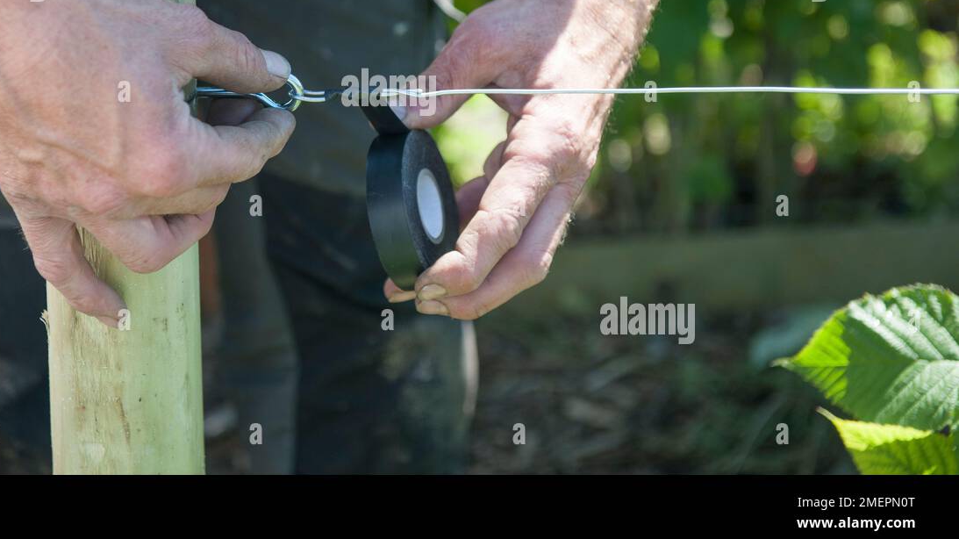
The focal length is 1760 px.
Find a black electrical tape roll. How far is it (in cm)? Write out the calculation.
Pixel: (408, 199)
Edges: (388, 108), (411, 288)
Size in pixels = √((411 − 388)² + (288 − 108)²) = 181 px
Physical size ≈ 7.4 cm
Distance from the camera = focal length × physical size / size in pixels = 1760 × 7.4 / 181 = 72.0 cm
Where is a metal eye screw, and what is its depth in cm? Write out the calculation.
Pixel: (264, 98)
Edges: (190, 94), (332, 96)
Size in pixels = √((332 − 190)² + (96 − 94)²) = 142 px
Physical size ≈ 5.8 cm
Distance from the camera = focal length × physical size / size in pixels = 1760 × 5.8 / 142 = 71.9 cm
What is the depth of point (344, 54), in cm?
93.6
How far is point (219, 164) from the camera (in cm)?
67.2
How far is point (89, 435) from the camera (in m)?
0.72
